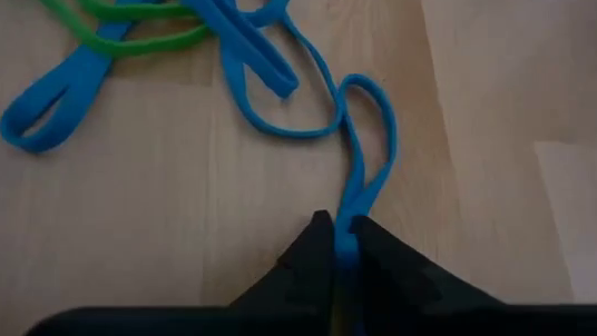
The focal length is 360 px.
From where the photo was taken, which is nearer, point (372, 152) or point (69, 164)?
point (69, 164)

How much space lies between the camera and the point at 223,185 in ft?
0.349

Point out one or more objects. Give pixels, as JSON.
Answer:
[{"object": "blue band", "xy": [364, 149]}]

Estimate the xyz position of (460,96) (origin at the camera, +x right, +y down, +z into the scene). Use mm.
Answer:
(65, -29, 141)

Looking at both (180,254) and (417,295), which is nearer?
(417,295)

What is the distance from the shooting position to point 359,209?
11.1cm

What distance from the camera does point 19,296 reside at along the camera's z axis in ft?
0.283

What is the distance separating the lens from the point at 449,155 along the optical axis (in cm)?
13.0

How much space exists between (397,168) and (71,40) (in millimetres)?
109

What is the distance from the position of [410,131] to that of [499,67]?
0.197 feet

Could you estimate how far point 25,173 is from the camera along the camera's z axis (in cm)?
9.5

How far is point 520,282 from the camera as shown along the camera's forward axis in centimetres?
12.1

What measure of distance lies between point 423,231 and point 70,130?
10.9 centimetres

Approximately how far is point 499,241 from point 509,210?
14 mm

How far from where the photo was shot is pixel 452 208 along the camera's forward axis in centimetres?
12.3

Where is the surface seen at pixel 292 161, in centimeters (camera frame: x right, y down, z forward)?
(-0.2, -0.2, 11.4)

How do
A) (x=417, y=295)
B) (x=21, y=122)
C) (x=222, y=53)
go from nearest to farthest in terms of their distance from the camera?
(x=417, y=295), (x=21, y=122), (x=222, y=53)

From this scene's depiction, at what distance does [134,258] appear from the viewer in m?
0.095
